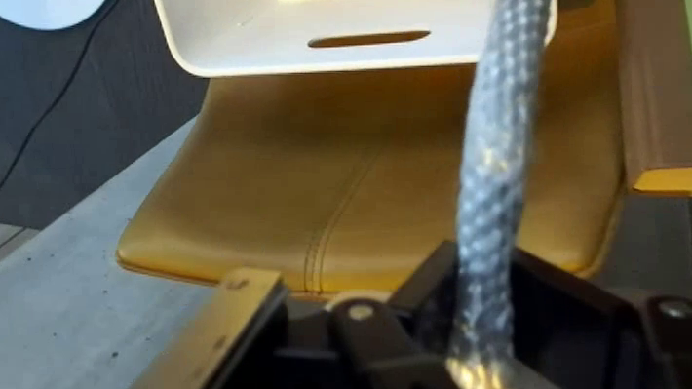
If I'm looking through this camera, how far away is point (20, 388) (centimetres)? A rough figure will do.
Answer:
Roughly 62 cm.
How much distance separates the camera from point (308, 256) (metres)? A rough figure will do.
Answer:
Roughly 0.47 m.
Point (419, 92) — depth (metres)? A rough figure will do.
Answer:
Roughly 0.59 m.
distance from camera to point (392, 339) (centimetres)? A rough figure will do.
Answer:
Roughly 12 cm.
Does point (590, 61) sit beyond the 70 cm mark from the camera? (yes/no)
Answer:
No.
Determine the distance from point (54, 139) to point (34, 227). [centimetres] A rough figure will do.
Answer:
Roughly 34 cm.
